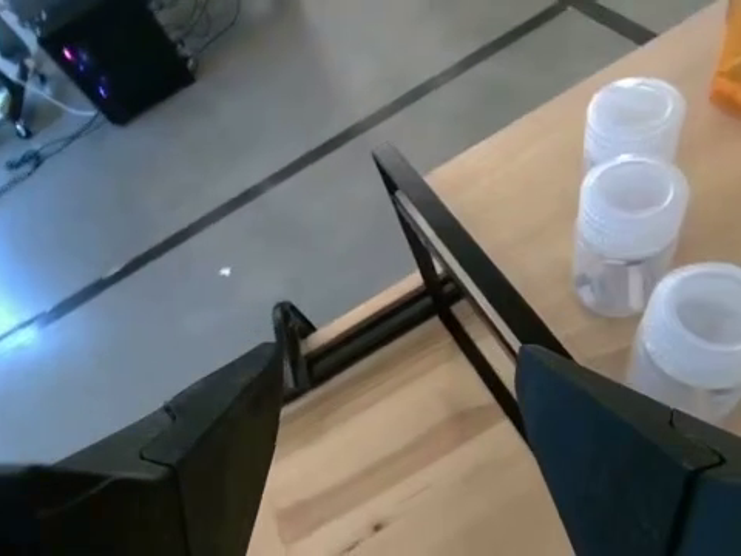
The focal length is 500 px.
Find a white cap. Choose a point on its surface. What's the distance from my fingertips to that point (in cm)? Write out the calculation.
Where the fingertips would meet: pixel (411, 370), depth ≈ 11.0 cm
White cap: pixel (717, 322), depth ≈ 14.4 cm
Forward = object depth − fingertip depth = 14.4 − 11.0 = 3.4 cm
Right of the fingertips ≈ 9.2 cm
Down from the fingertips ≈ -0.8 cm
Distance = √(forward² + right² + down²) = √(3.4² + 9.2² + (-0.8)²) = 9.8 cm
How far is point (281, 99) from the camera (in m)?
2.113
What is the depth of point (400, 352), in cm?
39.6
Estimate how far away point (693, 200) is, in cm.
21.8
